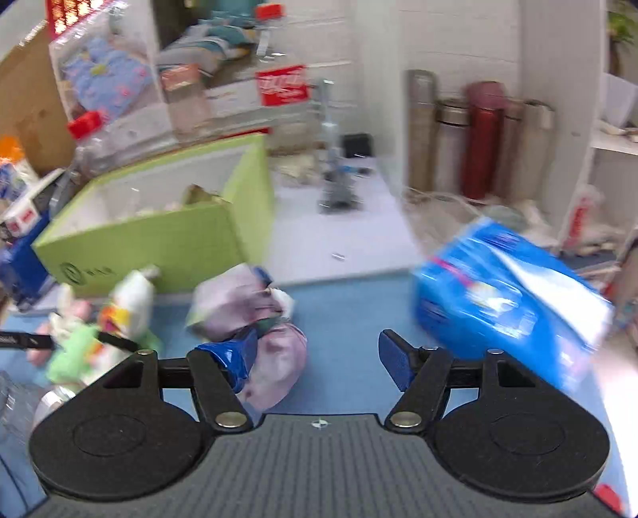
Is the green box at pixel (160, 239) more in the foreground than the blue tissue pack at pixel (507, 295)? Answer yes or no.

No.

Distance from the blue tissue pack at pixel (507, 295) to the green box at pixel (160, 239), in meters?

0.264 meters.

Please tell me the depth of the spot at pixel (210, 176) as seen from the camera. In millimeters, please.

350 millimeters.

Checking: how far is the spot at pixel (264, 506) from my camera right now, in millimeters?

34 millimeters.

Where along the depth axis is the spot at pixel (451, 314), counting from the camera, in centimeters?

17.8 centimeters.

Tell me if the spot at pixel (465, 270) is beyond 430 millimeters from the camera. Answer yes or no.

No.

